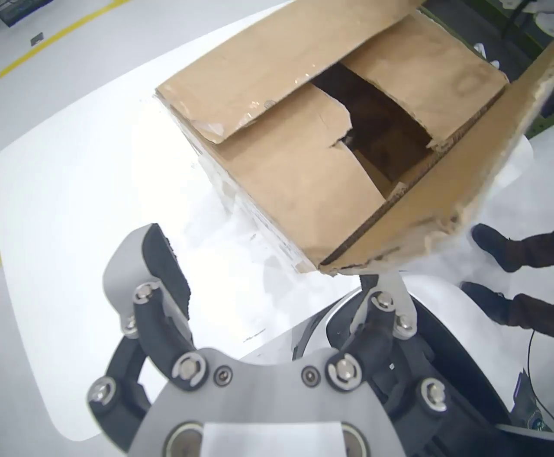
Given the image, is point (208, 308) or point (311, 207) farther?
point (208, 308)

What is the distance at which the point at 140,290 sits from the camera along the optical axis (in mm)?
77

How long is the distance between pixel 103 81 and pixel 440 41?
1.973 ft

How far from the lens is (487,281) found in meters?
0.91

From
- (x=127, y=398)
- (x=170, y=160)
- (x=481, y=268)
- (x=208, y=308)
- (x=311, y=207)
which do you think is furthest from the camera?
(x=481, y=268)

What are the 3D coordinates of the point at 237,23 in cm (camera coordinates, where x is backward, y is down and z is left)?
(-43.0, -45.9, 7.1)

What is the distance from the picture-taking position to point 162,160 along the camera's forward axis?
1.194ft

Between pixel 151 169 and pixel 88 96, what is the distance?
24.5 cm

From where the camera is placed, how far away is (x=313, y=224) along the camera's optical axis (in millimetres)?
171

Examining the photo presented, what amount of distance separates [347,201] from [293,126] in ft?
0.28

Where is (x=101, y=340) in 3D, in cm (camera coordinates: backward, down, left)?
(-30.3, 17.0, 25.9)

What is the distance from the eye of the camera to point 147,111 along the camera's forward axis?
1.269 ft

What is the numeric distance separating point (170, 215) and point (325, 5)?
1.119 feet

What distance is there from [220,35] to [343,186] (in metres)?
0.49

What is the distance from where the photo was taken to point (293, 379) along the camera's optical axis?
6.3cm

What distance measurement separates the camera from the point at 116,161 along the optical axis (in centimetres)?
36.6

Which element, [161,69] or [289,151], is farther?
[161,69]

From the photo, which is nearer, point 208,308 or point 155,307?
point 155,307

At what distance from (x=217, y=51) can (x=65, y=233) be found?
1.255 ft

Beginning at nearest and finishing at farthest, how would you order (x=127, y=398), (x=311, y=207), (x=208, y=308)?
(x=127, y=398)
(x=311, y=207)
(x=208, y=308)

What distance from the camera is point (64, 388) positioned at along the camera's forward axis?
0.29 meters

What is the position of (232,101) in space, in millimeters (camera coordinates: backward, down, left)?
(-181, -115, 33)

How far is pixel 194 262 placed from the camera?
326mm
